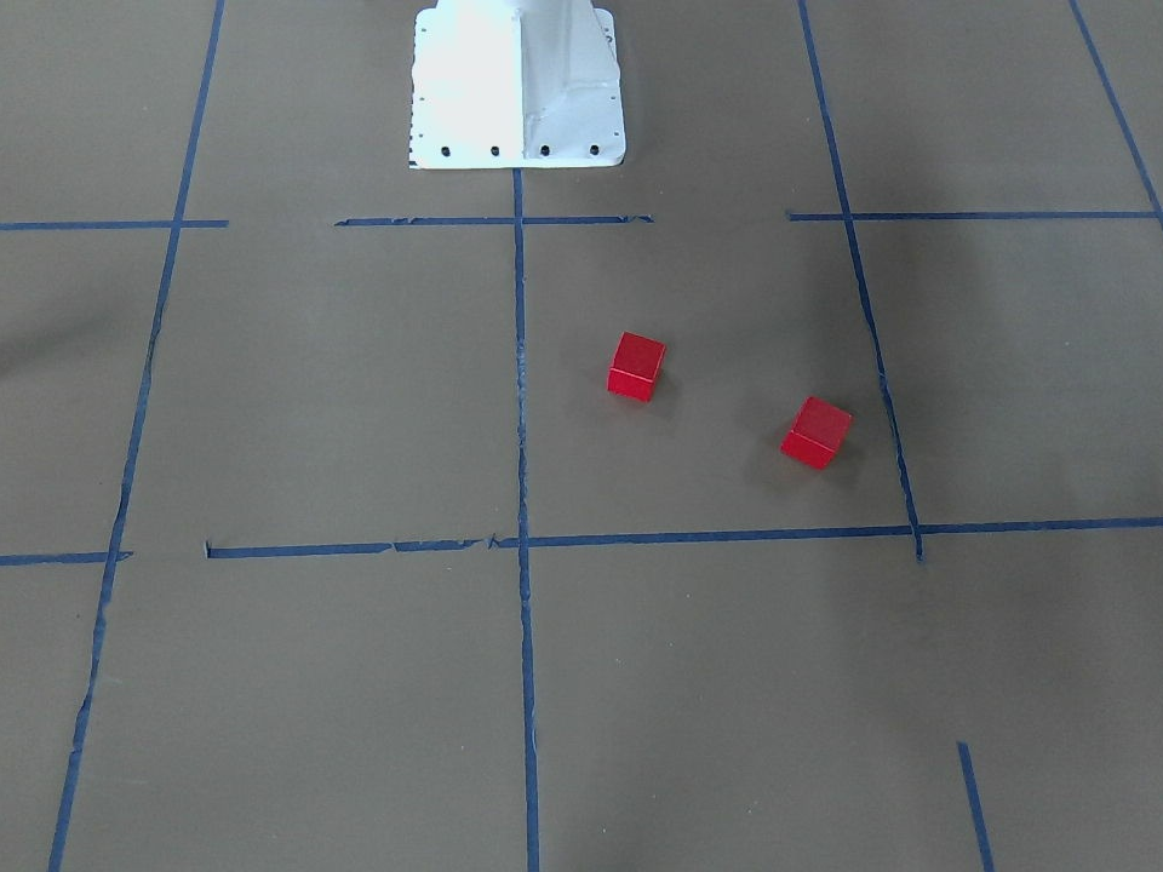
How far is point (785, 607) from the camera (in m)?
0.818
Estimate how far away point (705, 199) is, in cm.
102.1
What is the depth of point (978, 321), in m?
0.968
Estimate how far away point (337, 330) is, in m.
0.924
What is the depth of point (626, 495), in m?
0.856
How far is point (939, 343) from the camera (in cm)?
95.3
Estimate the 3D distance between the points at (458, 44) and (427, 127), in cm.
10.5
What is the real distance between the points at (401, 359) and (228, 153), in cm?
36.2
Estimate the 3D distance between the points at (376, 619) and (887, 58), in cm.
97.7
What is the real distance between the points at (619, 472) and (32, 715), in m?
0.586
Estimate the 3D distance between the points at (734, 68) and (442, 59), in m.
0.386
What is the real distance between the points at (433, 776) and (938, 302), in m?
0.751
